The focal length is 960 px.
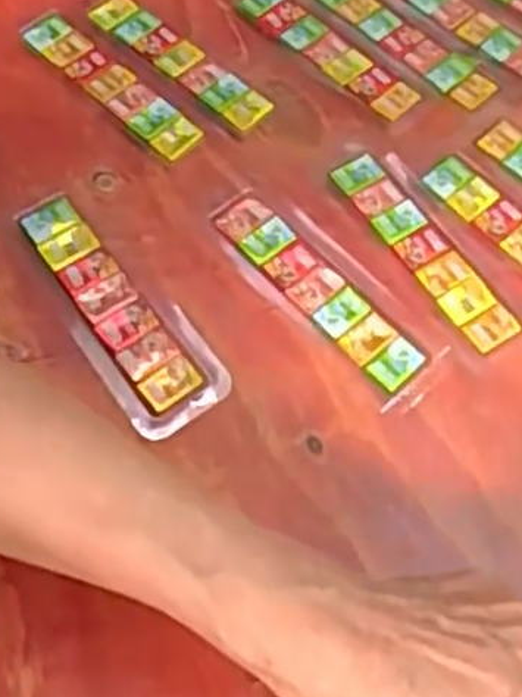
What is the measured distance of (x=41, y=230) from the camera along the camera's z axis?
1.479 feet

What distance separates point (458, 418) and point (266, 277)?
107mm

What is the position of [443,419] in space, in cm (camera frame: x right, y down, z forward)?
(7.9, 2.9, 43.0)

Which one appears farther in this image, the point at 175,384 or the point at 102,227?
the point at 102,227

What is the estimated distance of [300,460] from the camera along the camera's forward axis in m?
0.423

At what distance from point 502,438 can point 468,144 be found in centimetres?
15.9

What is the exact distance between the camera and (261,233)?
0.462 metres

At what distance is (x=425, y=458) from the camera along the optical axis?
424 millimetres

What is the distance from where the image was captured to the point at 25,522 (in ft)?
1.074

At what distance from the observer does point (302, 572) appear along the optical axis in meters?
0.340

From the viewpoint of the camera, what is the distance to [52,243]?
445mm

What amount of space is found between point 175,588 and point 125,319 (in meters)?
0.144

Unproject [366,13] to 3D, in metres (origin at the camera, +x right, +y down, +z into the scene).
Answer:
(0.062, -0.195, 0.536)

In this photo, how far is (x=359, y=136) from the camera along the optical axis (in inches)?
19.59

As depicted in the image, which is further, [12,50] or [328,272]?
[12,50]

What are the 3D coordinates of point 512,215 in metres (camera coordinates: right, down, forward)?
(0.127, -0.068, 0.479)

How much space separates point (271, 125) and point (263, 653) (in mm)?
273

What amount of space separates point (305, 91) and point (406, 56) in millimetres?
65

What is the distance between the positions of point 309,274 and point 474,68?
167 millimetres

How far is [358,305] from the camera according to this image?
449mm
